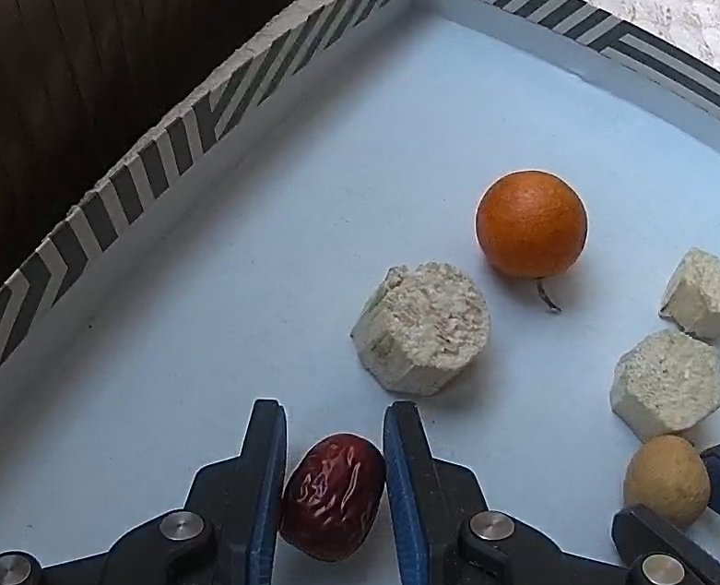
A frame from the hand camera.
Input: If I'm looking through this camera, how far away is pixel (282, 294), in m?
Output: Pixel (282, 294) sits about 0.161m away.
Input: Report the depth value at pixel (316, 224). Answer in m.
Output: It's about 0.175m away.
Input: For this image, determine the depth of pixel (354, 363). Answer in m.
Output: Roughly 0.151m.
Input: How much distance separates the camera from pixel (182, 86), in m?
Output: About 0.386m from the camera.
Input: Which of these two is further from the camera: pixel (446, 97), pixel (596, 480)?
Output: Pixel (446, 97), I'd say.
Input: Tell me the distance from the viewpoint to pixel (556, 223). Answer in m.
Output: The depth is 0.148m.
